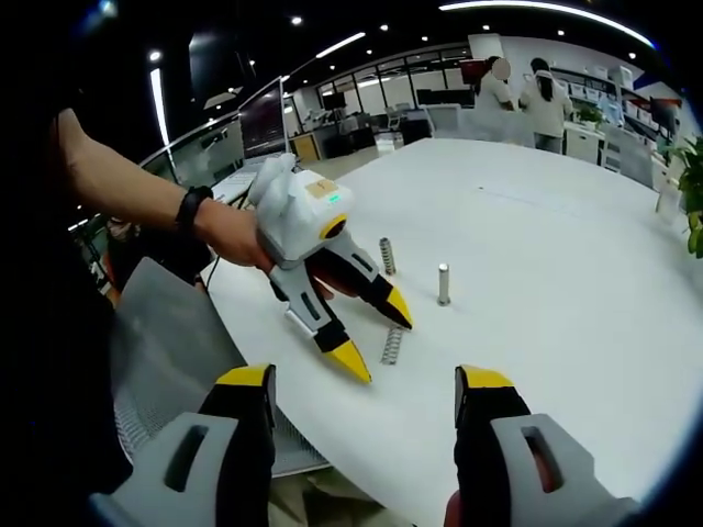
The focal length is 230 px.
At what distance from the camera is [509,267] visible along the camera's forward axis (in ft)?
0.940

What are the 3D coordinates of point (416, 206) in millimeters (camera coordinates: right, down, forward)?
(122, -133, 481)

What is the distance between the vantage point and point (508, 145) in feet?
2.569

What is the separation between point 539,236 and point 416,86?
5.990 metres

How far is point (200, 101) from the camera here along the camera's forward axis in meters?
3.268

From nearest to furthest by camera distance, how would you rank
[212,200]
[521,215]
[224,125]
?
[212,200] → [521,215] → [224,125]

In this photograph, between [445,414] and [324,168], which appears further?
[324,168]

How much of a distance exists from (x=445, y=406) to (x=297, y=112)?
641.9cm

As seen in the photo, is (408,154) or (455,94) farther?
(455,94)

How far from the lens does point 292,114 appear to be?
15.846 feet

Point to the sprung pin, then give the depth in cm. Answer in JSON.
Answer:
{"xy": [386, 256], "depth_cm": 31.7}

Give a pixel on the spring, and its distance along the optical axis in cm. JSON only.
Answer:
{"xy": [391, 346], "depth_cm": 24.7}

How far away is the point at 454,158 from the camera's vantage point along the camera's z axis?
2.347 feet

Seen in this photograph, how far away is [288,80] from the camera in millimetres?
4372

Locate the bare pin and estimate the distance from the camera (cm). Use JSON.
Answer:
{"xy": [445, 283], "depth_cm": 25.1}

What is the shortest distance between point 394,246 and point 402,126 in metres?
4.669

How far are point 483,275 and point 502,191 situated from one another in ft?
1.001

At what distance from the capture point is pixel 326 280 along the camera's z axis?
0.821 feet

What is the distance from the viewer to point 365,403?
203mm

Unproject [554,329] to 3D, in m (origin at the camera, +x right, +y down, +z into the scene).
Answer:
(0.224, 0.071, 0.193)
